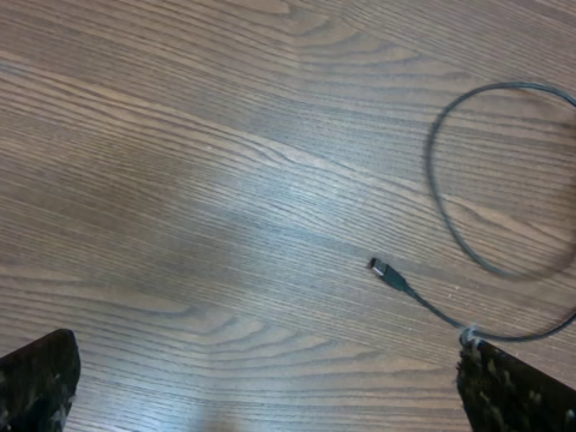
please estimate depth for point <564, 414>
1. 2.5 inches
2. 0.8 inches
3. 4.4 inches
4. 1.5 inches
1.

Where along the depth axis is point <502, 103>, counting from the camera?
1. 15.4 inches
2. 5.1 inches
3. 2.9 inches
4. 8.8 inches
1.

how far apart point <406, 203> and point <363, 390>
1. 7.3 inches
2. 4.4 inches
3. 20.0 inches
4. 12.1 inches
1.

